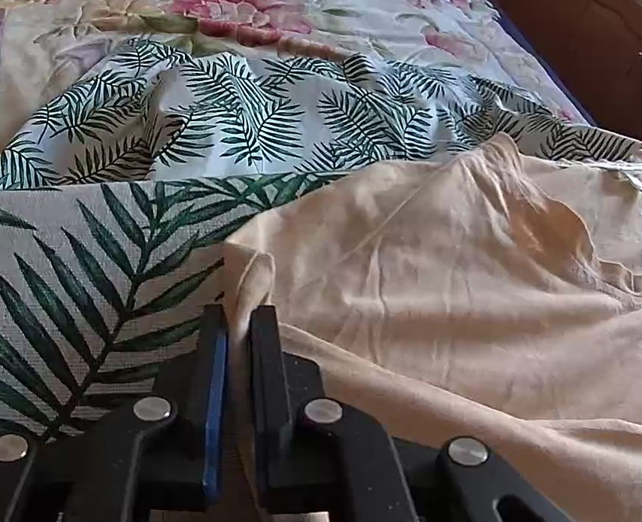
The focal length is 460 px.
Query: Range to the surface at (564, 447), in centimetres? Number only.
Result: 12.5
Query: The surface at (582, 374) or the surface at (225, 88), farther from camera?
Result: surface at (225, 88)
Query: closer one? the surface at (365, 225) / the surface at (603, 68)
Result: surface at (365, 225)
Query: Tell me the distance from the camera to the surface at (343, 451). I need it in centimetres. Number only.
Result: 7.0
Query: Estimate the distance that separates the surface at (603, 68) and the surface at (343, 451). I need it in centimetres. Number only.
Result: 161.5
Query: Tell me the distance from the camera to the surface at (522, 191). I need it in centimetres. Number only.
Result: 18.0
